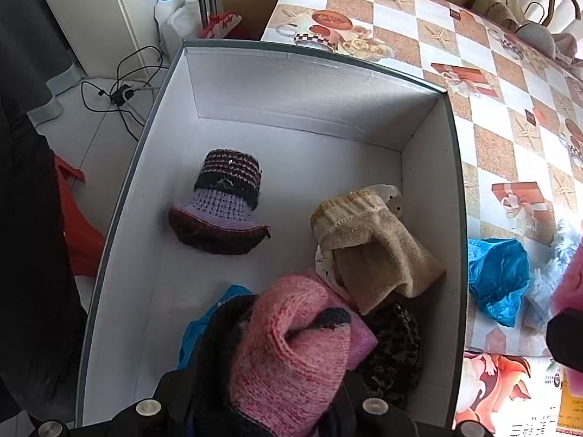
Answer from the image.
Judging by the image, how wide do you think the beige sock is? Tell me briefly.
Answer: 5.2 centimetres or so.
Say which is more distant from the camera: the beige sock or the white box. Tell me briefly.
Answer: The white box, I'd say.
From where this photo was taken, how far away is the striped knitted bootie? Tell me briefly.
Answer: Roughly 22.5 centimetres from the viewpoint.
The striped knitted bootie seen at x=222, y=202 from the white box seen at x=301, y=107, distance? Tell me briefly.
Answer: Estimated: 11.5 centimetres.
